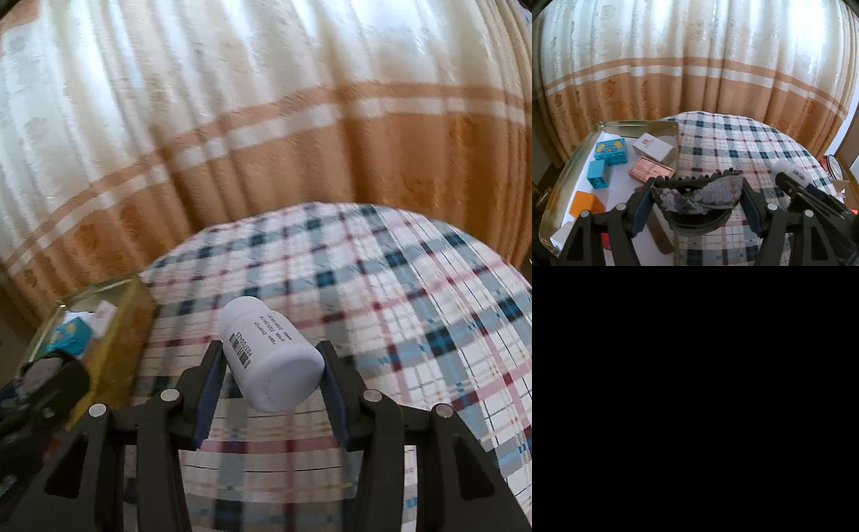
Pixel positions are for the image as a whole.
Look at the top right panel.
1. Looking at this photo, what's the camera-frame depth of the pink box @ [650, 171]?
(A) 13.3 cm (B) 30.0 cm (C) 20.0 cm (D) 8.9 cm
(C)
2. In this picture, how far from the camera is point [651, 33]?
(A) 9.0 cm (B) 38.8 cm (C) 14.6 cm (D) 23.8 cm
(B)
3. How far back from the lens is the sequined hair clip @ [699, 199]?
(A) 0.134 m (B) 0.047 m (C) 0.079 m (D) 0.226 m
(C)
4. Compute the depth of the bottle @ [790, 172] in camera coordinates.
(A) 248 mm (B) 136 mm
(B)
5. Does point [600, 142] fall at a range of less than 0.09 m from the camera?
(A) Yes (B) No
(B)
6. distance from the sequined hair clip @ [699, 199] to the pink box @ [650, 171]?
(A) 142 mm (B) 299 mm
(A)
